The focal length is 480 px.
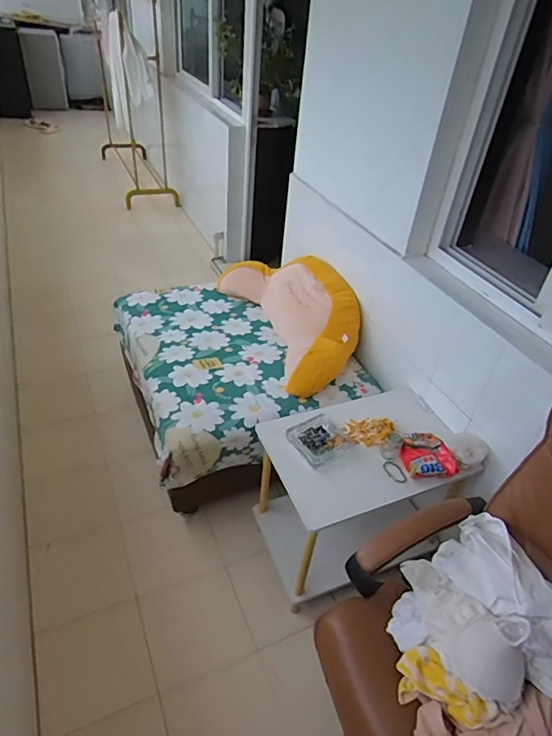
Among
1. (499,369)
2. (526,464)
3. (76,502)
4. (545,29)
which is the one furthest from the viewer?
(76,502)

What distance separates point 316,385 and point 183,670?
0.92 meters

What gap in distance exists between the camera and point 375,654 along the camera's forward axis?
1031 mm

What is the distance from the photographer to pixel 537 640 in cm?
91.4

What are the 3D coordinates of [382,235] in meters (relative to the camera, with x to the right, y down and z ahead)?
(0.361, -0.448, 1.616)

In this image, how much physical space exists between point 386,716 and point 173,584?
77.6 centimetres

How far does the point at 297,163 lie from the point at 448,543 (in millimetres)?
1601

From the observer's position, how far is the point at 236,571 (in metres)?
1.53

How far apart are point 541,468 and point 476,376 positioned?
1.169 feet

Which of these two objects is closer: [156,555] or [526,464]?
[526,464]

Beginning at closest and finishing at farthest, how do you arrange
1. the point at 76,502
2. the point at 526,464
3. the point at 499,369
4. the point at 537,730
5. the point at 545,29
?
the point at 537,730 → the point at 526,464 → the point at 499,369 → the point at 545,29 → the point at 76,502

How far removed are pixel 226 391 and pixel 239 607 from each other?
0.67 m

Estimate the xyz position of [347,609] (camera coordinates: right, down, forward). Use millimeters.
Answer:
(165, 551, 1097)

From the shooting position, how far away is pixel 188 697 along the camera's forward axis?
1309 mm

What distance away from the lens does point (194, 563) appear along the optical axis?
62.56 inches

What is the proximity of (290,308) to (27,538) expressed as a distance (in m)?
1.19

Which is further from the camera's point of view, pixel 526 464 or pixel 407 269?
pixel 407 269

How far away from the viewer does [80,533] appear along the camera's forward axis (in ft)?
5.50

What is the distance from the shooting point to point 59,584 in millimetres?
1535

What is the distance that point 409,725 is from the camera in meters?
0.95

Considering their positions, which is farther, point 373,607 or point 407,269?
point 407,269

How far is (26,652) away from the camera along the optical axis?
1.33m

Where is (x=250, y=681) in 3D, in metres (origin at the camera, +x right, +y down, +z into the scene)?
(-0.069, 0.870, 1.346)
